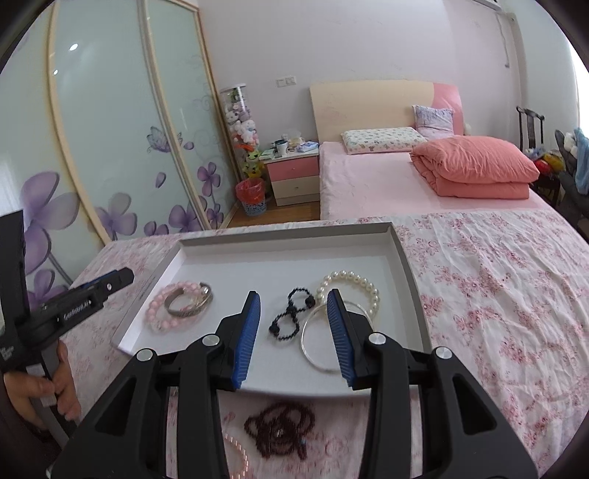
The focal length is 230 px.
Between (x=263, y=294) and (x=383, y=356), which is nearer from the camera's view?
(x=383, y=356)

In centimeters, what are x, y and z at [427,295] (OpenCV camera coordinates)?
(14.4, 6.1, 21.0)

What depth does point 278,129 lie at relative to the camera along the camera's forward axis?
78.24 inches

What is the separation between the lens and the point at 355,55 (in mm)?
1473

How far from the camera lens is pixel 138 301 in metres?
0.242

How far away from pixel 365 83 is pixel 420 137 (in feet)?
2.294

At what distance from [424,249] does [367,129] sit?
6.239ft

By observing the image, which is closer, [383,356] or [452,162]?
[383,356]

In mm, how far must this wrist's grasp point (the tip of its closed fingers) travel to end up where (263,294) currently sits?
138

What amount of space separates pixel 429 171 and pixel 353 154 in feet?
2.084

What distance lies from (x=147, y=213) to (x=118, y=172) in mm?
304

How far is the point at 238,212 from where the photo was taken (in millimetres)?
2152

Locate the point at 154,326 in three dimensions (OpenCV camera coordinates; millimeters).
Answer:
(-175, 109, 232)

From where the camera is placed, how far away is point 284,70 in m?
1.639

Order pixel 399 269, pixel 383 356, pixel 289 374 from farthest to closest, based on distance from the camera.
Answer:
pixel 399 269 → pixel 289 374 → pixel 383 356

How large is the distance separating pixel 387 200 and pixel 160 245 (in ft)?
3.044

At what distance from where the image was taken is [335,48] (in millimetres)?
1458

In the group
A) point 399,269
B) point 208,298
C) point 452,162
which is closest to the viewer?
point 399,269

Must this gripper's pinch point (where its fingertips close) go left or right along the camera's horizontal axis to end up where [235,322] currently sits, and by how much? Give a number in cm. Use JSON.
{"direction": "left", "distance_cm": 2.6}

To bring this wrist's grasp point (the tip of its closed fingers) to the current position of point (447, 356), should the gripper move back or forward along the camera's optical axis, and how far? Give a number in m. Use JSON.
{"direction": "back", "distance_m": 0.070}

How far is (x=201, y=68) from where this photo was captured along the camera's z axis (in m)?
1.509

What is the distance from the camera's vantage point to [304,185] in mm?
1923

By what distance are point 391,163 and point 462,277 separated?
51.73 inches

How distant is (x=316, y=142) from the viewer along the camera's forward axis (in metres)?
2.011

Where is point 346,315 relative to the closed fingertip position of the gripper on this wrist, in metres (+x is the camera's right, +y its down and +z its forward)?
(0.021, -0.004, -0.037)

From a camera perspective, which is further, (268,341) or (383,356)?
(268,341)

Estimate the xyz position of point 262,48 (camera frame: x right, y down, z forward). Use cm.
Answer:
(-28.9, -174.1, 151.5)
